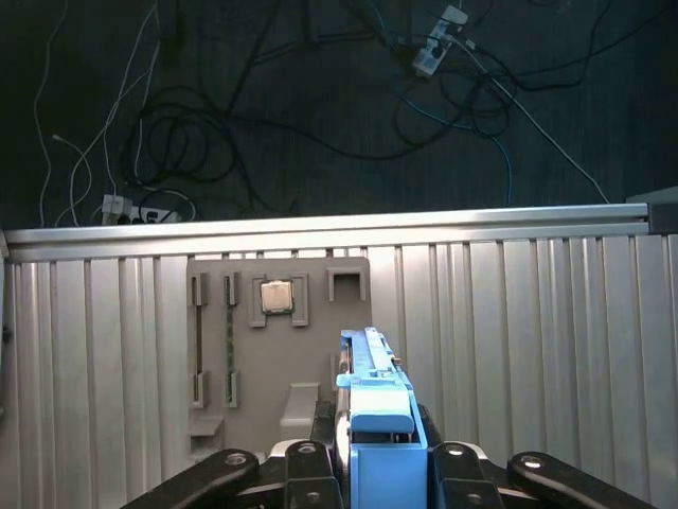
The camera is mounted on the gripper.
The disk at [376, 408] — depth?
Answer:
11.4 cm.
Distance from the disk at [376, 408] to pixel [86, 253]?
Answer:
47.6 cm.
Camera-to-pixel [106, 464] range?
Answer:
47.1 cm.
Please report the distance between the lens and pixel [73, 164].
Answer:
134.7 cm.
